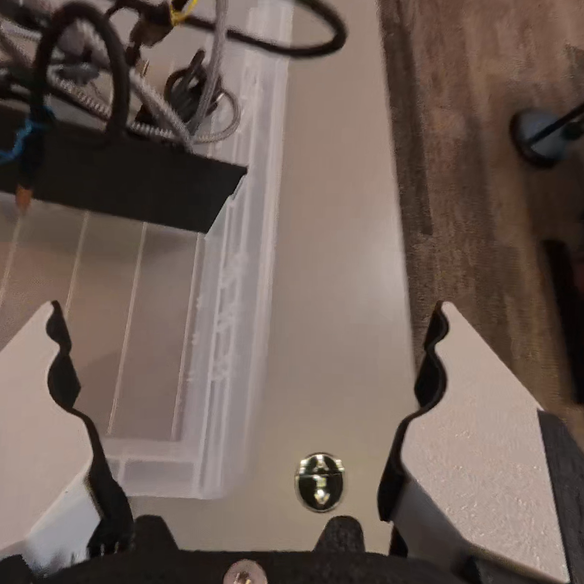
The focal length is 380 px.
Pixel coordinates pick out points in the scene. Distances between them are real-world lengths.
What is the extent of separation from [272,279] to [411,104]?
1.39 metres

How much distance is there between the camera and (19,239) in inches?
7.94

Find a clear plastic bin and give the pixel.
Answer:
(237, 311)

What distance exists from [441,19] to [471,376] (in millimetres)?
1916

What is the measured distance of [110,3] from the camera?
0.24 m

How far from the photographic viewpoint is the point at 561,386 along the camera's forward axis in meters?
1.30

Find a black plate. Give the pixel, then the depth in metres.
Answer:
(43,165), 0.169 metres

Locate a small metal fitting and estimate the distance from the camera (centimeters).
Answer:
(320, 488), 22.7 centimeters

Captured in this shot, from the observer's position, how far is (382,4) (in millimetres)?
1517

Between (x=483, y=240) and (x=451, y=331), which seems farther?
(x=483, y=240)

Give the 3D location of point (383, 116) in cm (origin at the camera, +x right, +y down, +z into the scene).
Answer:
(7.3, -14.2, 33.8)

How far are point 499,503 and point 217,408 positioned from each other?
121 mm

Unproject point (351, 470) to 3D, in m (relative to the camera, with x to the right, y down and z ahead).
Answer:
(0.037, 0.116, 0.238)

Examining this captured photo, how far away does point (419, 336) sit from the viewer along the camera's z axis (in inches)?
45.37

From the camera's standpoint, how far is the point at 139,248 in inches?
8.95

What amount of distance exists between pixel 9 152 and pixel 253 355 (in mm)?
146

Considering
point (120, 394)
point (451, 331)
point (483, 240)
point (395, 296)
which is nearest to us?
point (451, 331)

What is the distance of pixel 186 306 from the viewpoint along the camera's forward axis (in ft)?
0.75

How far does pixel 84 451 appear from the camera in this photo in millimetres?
66

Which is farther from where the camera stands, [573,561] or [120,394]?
[120,394]
